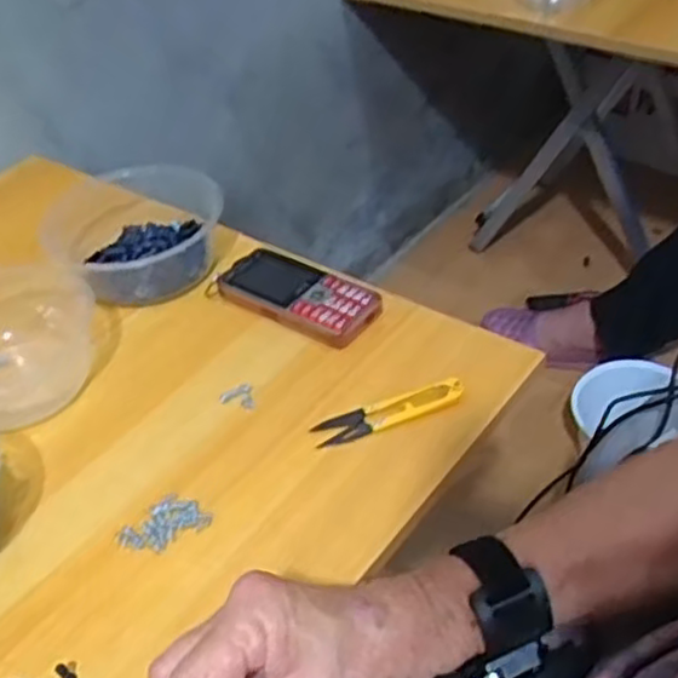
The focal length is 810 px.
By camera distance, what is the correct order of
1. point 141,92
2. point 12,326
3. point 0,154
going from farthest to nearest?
point 141,92, point 0,154, point 12,326

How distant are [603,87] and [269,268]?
0.764 metres

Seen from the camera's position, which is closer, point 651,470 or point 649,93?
point 651,470

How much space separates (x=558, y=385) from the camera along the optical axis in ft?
3.974

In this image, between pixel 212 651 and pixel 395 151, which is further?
pixel 395 151

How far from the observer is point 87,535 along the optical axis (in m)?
0.504

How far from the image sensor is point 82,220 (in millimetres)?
787

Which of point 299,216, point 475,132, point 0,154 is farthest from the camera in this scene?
point 475,132

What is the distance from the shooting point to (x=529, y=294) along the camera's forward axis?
145.1cm

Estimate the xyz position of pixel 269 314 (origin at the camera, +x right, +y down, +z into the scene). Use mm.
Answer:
(-53, -18, 639)

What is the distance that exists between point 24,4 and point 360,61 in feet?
1.947

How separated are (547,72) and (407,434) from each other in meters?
1.104

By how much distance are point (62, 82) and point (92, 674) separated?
68.5 cm

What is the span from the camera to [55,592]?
47.6cm

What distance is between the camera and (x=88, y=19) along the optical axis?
36.49 inches

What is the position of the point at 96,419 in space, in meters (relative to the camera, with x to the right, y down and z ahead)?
(-0.170, 0.057, 0.578)

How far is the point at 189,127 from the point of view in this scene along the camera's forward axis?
108.9 cm

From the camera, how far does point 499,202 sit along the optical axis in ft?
4.784

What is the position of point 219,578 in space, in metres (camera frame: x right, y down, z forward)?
(-0.070, 0.142, 0.474)

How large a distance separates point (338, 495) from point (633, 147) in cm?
136.6

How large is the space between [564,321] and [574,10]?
426 millimetres

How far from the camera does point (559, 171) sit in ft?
5.151
